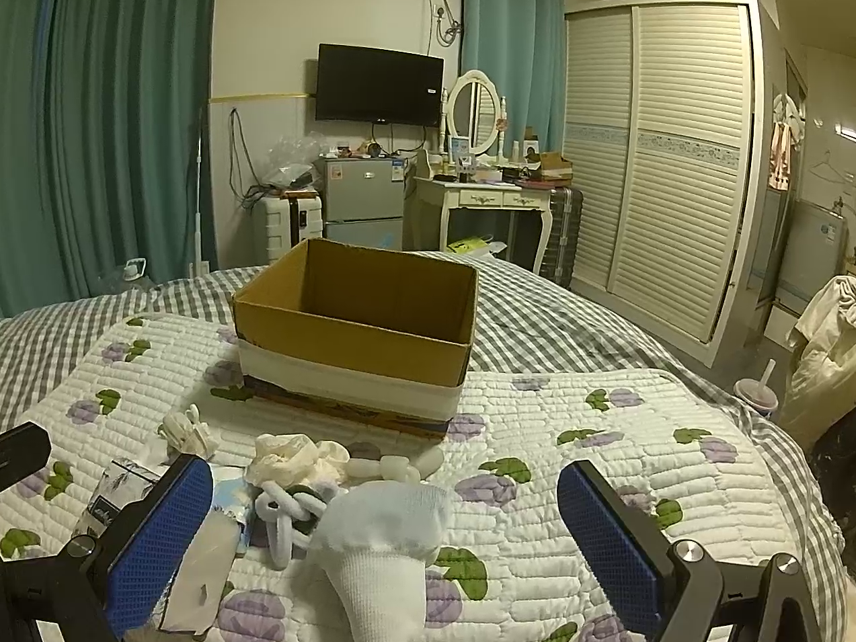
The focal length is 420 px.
- Is the cardboard box seen at (366, 335) narrow enough relative to a 8.8 cm gripper opening? Return JSON.
- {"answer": false}
- Considering the location of the white wardrobe seen at (669, 122), what displacement along the camera's left/right, up/down and forward/back would the cardboard box seen at (366, 335) need to reach it? (Unit: cm) Positive means right and down and forward. Return JSON.
- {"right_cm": 154.6, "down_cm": -116.9, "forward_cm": 129.4}
